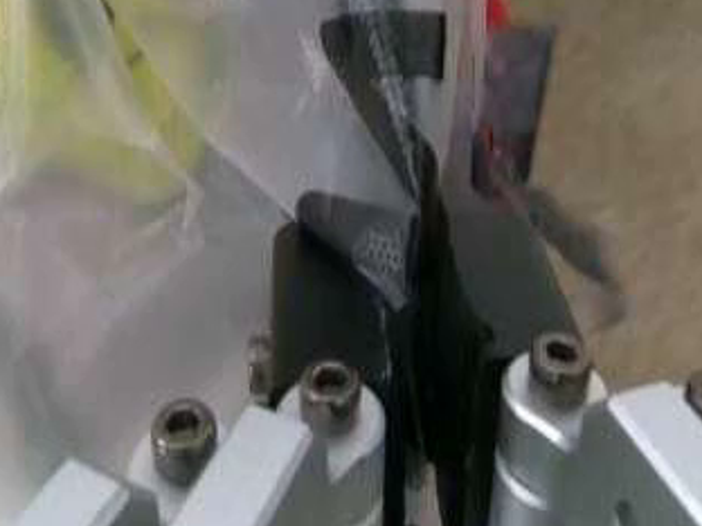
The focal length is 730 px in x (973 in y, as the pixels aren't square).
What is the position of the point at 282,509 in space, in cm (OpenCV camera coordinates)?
(-0.7, 1.8, 7.2)

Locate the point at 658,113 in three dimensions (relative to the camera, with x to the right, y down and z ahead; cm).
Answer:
(19.4, -7.2, 47.2)

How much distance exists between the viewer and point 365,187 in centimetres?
11.3

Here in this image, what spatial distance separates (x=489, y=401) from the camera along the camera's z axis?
0.322 ft

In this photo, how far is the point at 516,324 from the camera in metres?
0.099

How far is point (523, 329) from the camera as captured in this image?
99 mm

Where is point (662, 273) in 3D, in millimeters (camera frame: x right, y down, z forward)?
(187, 4, 456)

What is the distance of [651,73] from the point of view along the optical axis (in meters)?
0.477

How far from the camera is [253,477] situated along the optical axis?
0.240 ft

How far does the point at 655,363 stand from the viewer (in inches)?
17.56

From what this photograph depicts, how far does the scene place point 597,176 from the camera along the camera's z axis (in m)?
0.479

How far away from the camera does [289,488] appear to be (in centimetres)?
7.3

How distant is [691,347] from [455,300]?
1.262ft
